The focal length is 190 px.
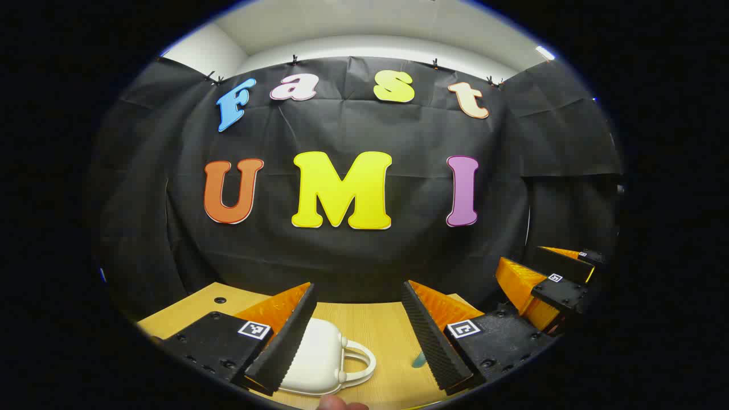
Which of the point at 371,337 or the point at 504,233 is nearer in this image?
the point at 371,337

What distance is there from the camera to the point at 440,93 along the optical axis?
0.61 m

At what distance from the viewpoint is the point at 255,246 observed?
22.00 inches

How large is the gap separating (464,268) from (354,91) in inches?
36.44

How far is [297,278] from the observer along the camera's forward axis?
22.27 inches

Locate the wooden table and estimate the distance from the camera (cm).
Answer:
(370, 324), 46.7 cm

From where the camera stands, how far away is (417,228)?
59.5 centimetres

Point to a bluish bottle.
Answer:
(420,359)

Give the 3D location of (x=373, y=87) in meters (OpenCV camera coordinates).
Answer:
(0.042, -0.571, 0.599)

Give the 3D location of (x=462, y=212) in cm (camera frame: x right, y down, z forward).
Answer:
(37.1, 2.3, 60.4)

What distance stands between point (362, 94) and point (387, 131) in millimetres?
222

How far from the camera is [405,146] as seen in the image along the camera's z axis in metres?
0.60

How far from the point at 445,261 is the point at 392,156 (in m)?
0.48

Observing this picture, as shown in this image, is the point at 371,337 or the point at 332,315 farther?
the point at 332,315

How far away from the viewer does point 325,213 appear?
58.0cm

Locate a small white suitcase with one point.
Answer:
(319,356)

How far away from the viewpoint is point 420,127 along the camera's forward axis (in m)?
0.61

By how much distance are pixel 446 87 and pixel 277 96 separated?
0.78 m

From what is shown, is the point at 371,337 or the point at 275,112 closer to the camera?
the point at 371,337

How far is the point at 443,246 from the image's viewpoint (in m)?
0.60
